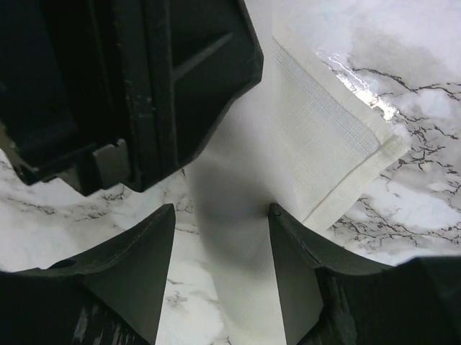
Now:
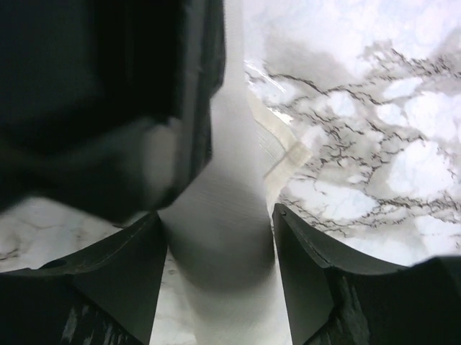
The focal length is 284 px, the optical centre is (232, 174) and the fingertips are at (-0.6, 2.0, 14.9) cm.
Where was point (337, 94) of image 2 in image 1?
[429, 93]
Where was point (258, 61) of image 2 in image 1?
[343, 54]
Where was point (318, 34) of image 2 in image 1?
[415, 27]
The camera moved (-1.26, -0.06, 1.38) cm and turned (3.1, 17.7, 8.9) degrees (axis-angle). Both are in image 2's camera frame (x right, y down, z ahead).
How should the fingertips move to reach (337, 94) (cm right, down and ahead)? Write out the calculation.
In image 1: (429, 93)
Lens distortion: small
Corrected for the turn = (429, 93) rotated by (-3.1, -17.7, -8.9) degrees = (307, 100)
Shift in x = 307 - 337 = -30 px
Pixels from centre = 307 - 232 = 75 px
Depth = (focal length · move right - pixels from centre · move ahead) / shift = (284 · (-1.26) - 75 · 1.38) / (-30) = (-357.84 - 103.5) / (-30) = -461.34 / (-30) = 15.4 cm
Right of the camera = (x - centre x) · depth / focal length = (337 - 232) · 15.4 / 284 = 5.7 cm
Down from the camera = (y - centre y) · depth / focal length = (94 - 174) · 15.4 / 284 = -4.3 cm
From the fingertips = (right, down, depth) - fingertips = (5.7, -4.3, 15.4) - (-0.6, 2.0, 14.9) = (6.3, -6.3, 0.5) cm
Between the fingers? no
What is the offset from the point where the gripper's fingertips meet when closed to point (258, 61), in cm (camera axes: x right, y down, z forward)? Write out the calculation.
In image 1: (343, 54)
Lens distortion: small
Corrected for the turn = (343, 54) rotated by (-3.1, -17.7, -8.9) degrees = (232, 70)
Shift in x = 232 - 258 = -26 px
Pixels from centre = 232 - 232 = 0 px
Depth = (focal length · move right - pixels from centre · move ahead) / shift = (284 · (-1.26) - 0 · 1.38) / (-26) = (-357.84 - 0) / (-26) = -357.84 / (-26) = 13.8 cm
Right of the camera = (x - centre x) · depth / focal length = (258 - 232) · 13.8 / 284 = 1.3 cm
Down from the camera = (y - centre y) · depth / focal length = (61 - 174) · 13.8 / 284 = -5.5 cm
From the fingertips = (right, down, depth) - fingertips = (1.3, -5.5, 13.8) - (-0.6, 2.0, 14.9) = (1.9, -7.5, -1.1) cm
Between the fingers? no
